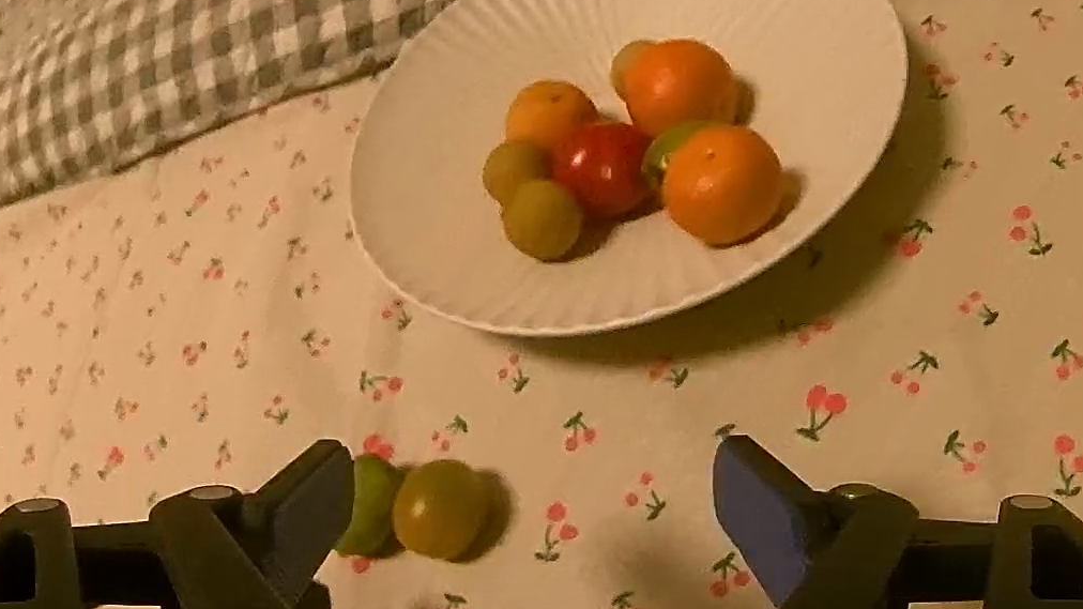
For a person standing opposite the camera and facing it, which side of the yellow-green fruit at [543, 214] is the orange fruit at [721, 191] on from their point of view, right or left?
left

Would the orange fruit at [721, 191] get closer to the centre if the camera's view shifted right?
yes

